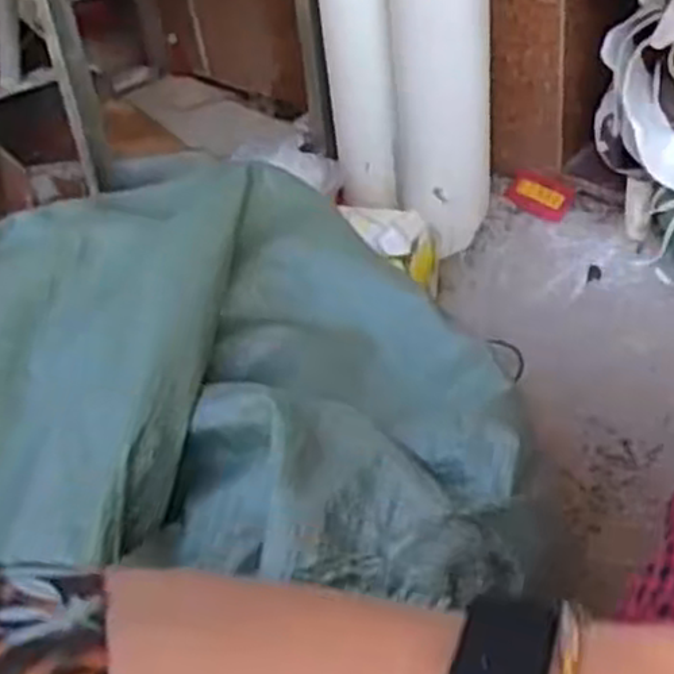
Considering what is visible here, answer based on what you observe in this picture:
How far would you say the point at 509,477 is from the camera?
0.630 m

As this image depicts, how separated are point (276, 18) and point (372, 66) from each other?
0.344m

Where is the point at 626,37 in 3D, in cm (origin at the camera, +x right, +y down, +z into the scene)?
(30.3, -31.4, 93.3)

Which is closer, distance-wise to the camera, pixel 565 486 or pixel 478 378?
pixel 478 378

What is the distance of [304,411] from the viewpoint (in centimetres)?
64.9

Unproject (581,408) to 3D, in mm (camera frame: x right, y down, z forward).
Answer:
(243, 70, 928)

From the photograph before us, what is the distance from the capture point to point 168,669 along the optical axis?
26.3 centimetres

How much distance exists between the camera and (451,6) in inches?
37.60

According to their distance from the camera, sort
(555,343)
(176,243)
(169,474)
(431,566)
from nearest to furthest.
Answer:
1. (431,566)
2. (169,474)
3. (176,243)
4. (555,343)

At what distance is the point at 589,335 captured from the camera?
98.1cm

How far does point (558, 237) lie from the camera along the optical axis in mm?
1097

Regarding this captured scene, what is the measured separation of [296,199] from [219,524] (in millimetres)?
368

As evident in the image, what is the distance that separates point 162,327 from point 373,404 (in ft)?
0.557

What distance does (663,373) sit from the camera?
3.025 ft

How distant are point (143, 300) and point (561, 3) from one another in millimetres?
561

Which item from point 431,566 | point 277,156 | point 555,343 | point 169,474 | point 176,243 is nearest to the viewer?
point 431,566

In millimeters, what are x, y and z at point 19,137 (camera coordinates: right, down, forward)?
(-367, -237, 1131)

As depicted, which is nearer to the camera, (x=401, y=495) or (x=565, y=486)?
(x=401, y=495)

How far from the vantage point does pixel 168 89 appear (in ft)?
4.711

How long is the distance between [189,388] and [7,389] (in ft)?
0.691

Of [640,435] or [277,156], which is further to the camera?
[277,156]

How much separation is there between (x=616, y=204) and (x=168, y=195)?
20.55 inches

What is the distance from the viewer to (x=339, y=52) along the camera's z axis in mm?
1107
